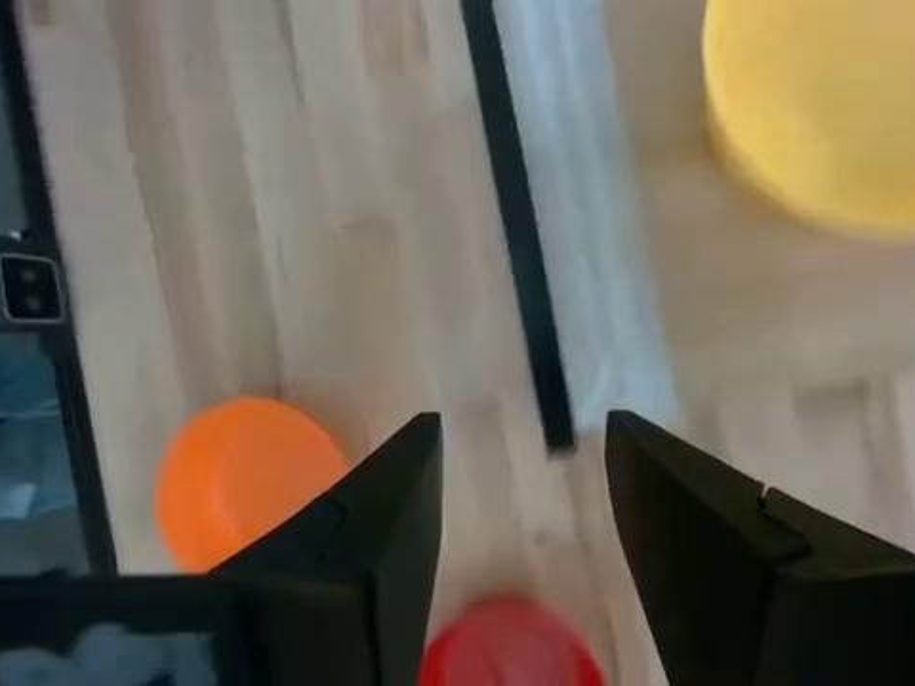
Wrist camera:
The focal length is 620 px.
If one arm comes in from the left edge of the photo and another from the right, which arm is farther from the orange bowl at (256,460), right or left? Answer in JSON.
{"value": "right"}
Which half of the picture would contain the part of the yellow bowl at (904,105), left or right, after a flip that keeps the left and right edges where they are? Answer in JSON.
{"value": "right"}
